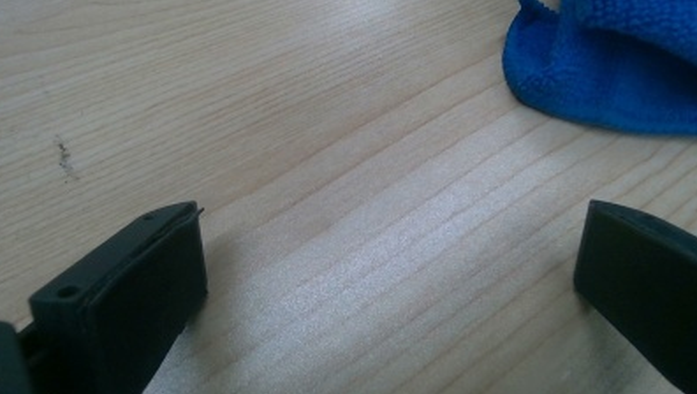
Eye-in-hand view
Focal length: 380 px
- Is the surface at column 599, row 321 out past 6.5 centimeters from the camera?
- Yes
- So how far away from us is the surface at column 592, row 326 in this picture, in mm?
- 92 millimeters
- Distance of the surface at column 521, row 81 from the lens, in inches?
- 4.7 inches
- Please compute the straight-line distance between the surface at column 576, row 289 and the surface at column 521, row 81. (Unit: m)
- 0.064 meters
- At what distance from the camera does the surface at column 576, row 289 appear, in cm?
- 9.6 centimeters
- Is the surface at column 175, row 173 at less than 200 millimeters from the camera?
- Yes
